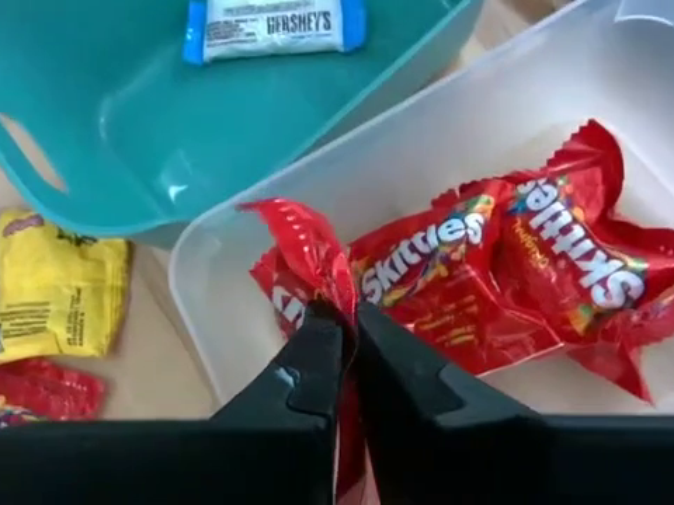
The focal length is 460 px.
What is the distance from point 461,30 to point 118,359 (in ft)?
0.647

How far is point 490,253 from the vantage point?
16.1cm

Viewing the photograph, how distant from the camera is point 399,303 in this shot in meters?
0.163

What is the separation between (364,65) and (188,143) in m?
0.093

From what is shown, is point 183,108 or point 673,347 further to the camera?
point 183,108

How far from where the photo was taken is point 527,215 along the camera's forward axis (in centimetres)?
16.1

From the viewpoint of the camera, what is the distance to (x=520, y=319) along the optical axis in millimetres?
149

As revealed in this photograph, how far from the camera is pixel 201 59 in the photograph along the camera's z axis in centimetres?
22.4

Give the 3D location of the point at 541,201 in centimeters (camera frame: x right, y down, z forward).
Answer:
(6.9, -1.8, 16.0)

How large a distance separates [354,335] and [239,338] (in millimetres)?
102

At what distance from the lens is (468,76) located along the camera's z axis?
141 mm

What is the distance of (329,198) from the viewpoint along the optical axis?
0.160 metres

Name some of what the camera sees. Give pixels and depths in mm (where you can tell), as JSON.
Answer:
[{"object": "clear bin", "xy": [650, 58]}, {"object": "red packet", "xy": [306, 253], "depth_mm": 106}]

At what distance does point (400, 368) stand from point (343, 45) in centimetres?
18.2

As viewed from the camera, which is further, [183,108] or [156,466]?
[183,108]

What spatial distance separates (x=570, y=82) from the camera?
0.571ft

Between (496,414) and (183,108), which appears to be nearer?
(496,414)

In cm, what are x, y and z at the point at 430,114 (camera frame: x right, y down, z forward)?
(3.0, -4.4, 14.8)
